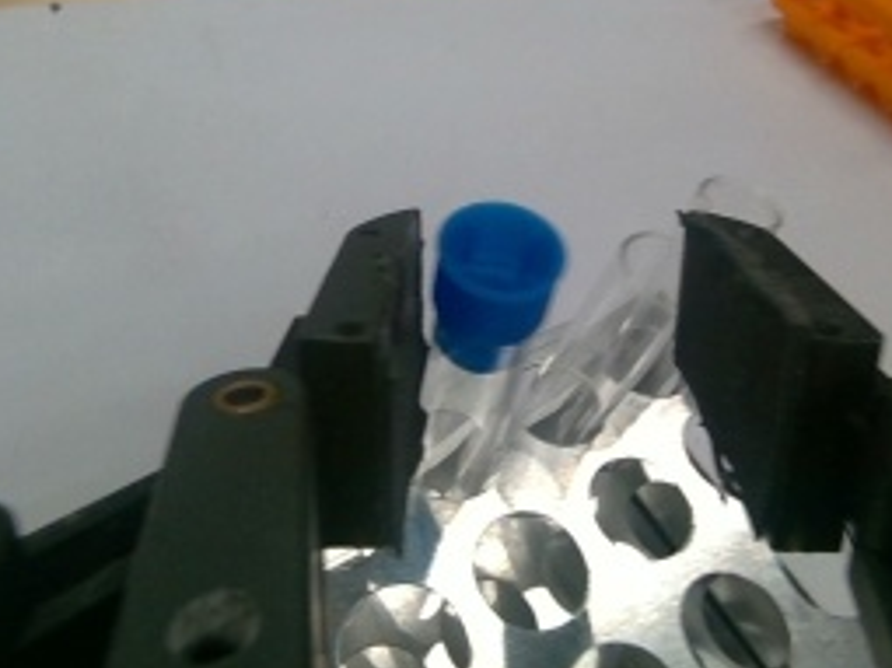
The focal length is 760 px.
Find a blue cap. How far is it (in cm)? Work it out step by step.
Location: (498, 271)
Edges: (500, 204), (500, 354)
Size in pixels = 354 - 204 = 150 px
Physical size: about 2.0 cm
Distance from the camera = focal length * physical size / size in pixels = 760 * 2.0 / 150 = 10.1 cm
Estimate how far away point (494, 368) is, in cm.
10.9
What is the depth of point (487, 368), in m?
0.108
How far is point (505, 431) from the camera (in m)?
0.133
